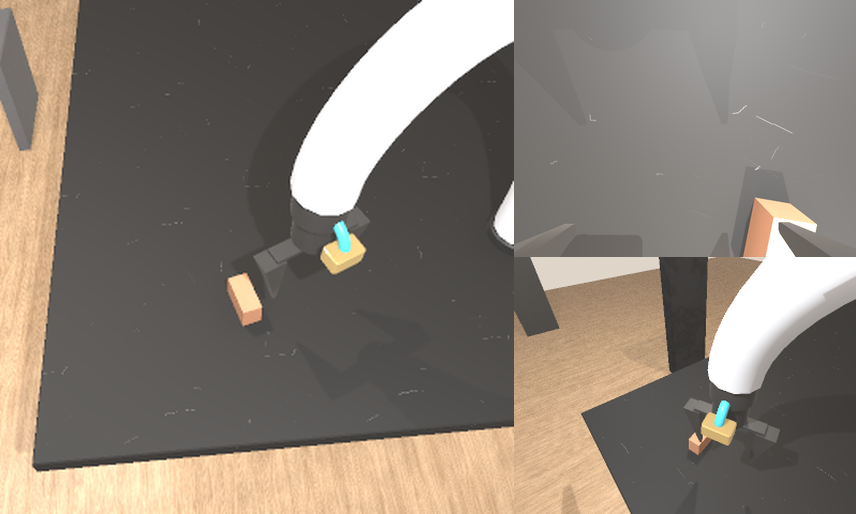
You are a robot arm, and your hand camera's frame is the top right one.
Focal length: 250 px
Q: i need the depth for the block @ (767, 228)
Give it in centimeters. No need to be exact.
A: Approx. 16 centimeters.
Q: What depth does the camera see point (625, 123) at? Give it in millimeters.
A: Approx. 184 millimeters.
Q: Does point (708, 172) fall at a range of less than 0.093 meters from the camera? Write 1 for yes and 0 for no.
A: 0
